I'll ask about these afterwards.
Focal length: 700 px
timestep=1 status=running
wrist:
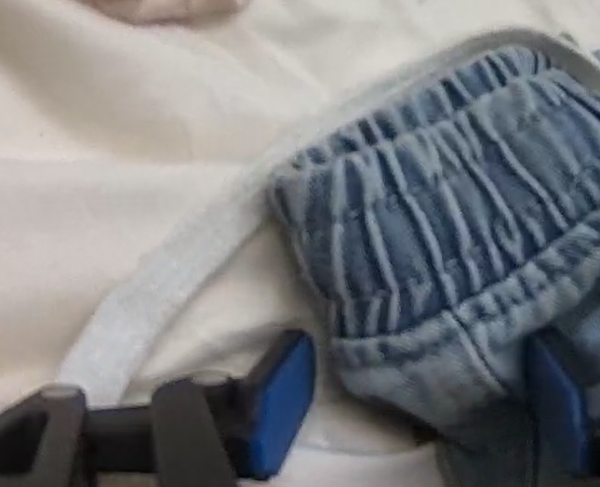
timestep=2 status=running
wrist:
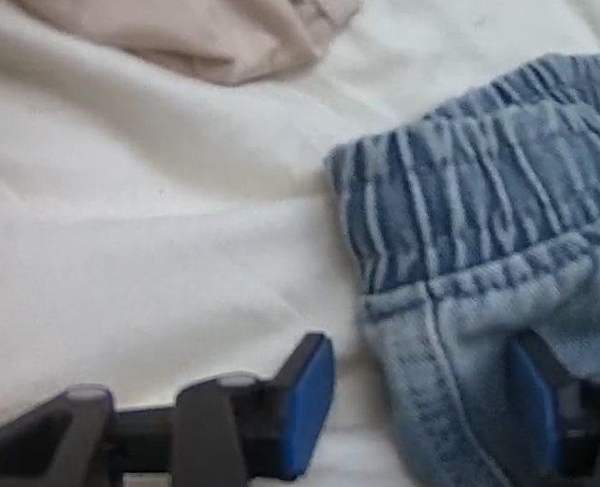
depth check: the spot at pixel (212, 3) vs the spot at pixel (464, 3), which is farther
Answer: the spot at pixel (464, 3)
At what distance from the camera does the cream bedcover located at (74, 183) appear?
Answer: 15.3cm
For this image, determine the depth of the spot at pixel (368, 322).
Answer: 15.2cm
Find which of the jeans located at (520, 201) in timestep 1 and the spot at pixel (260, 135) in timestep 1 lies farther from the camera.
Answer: the spot at pixel (260, 135) in timestep 1
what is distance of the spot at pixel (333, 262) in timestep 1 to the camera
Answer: 13.4cm
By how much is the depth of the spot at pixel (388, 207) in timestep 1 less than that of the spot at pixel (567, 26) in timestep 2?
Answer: 9.7cm
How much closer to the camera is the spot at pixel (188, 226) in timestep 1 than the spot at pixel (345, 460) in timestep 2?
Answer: 2.1cm
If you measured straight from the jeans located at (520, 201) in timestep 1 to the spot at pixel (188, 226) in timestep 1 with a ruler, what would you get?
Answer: 6.6cm
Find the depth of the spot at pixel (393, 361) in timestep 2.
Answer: 14.9cm
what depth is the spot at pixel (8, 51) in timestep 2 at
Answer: 14.7cm
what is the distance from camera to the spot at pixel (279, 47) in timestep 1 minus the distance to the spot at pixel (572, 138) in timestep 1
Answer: 3.0cm
